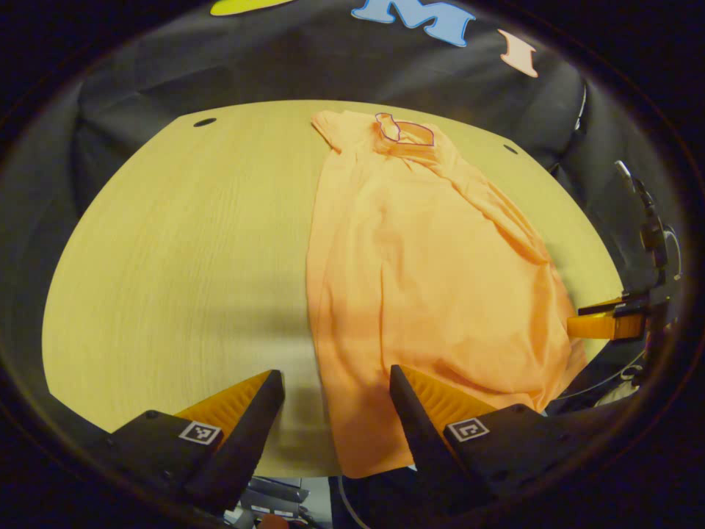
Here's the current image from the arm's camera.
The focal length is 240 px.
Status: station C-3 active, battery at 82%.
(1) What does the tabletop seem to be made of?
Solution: Wood or a wood-look laminate
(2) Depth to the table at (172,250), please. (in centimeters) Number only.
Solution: 19.2
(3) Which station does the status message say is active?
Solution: C-3
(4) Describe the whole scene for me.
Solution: An orange garment is spread over the right part of a light wood-coloured table, with the left part of the table left clear. Open gripper jaws in black and yellow reach in from the bottom, and another yellow and black gripper is at the right edge. Dark cloth hangs behind the table, with some colourful letter shapes at the top.
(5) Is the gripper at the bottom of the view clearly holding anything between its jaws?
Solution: No, its jaws are open
